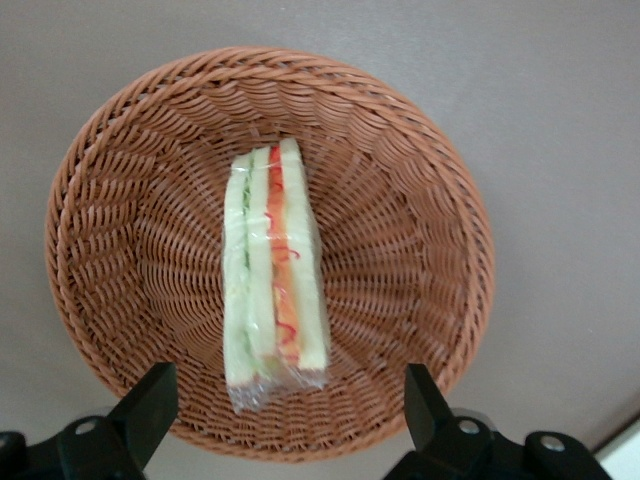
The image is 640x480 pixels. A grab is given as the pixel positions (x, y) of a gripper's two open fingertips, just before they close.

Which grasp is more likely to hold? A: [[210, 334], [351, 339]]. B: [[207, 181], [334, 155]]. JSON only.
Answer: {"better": "A", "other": "slips"}

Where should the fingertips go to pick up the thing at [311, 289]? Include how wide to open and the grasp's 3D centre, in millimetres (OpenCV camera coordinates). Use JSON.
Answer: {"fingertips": [[211, 336], [344, 305]], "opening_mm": 75, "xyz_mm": [-24, 40, 203]}

